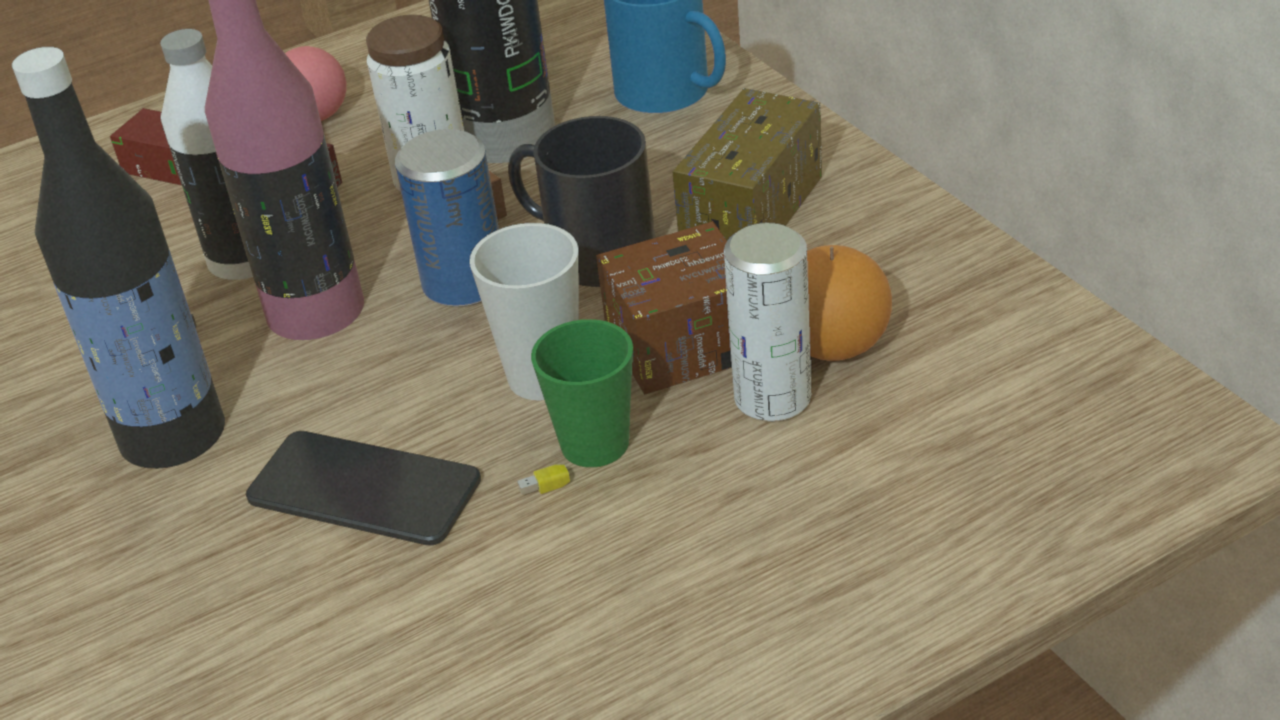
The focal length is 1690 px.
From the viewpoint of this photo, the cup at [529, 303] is 1122 mm away.
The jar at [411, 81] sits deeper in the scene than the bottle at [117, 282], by 250 mm.
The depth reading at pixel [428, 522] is 1094 mm.
